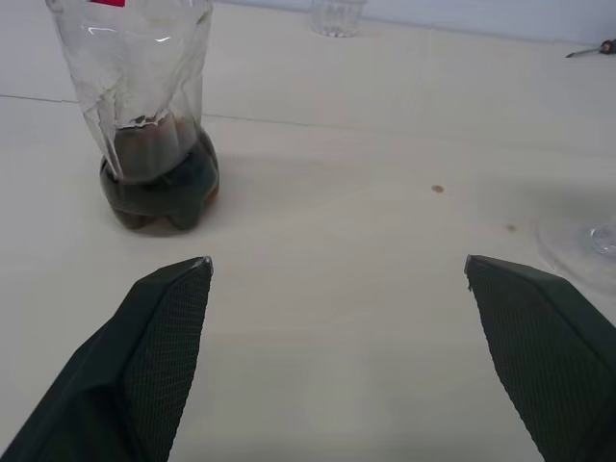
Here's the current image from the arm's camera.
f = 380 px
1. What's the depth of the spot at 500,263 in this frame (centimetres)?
9.2 cm
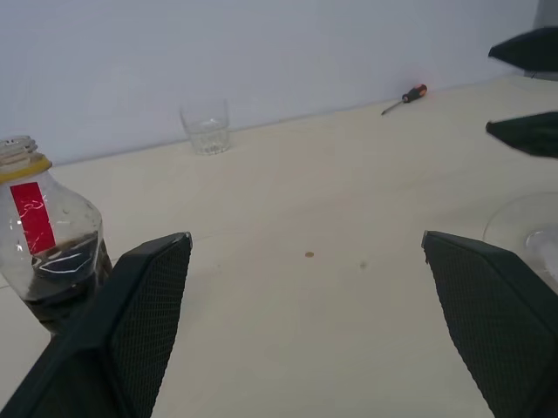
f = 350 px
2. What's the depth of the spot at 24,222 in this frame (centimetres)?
17.4 cm
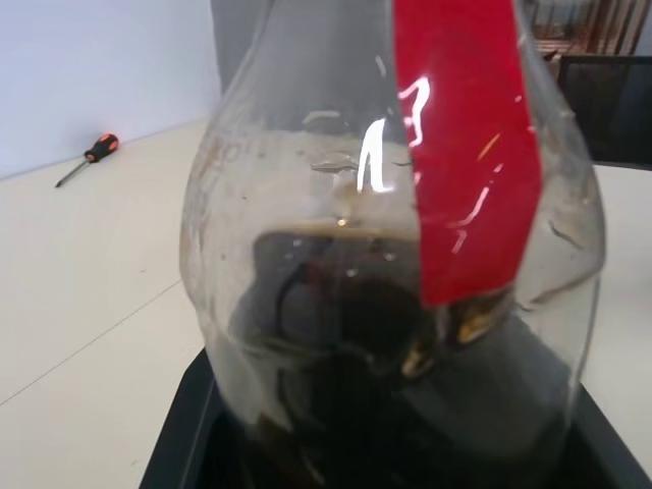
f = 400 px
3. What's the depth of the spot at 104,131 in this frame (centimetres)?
63.0 cm
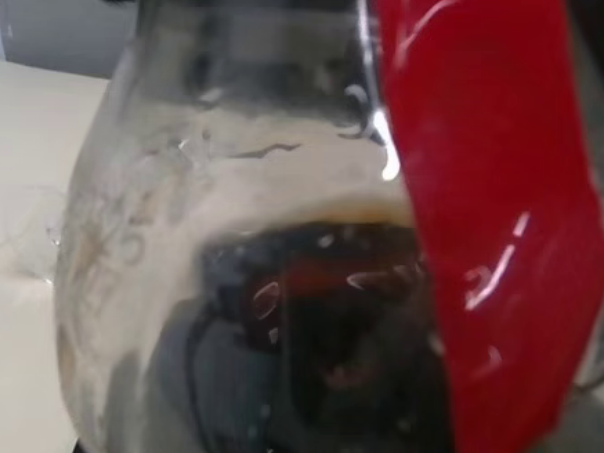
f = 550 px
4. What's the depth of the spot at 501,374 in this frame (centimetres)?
9.8 cm
